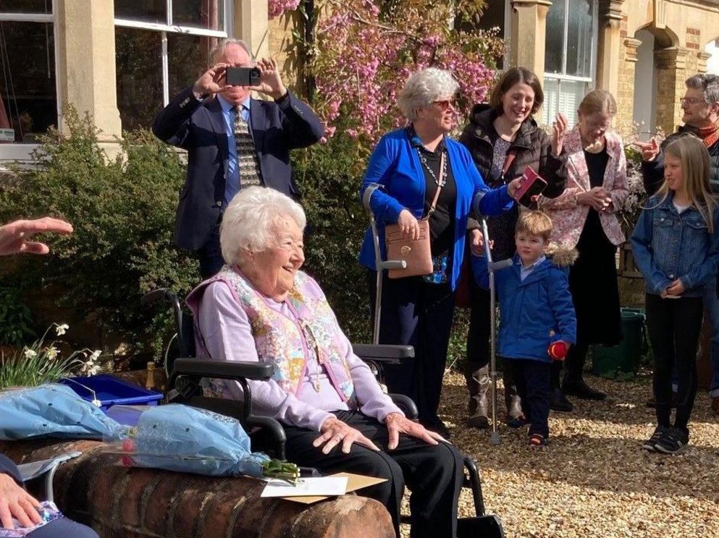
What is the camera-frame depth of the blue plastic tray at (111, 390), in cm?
428.1
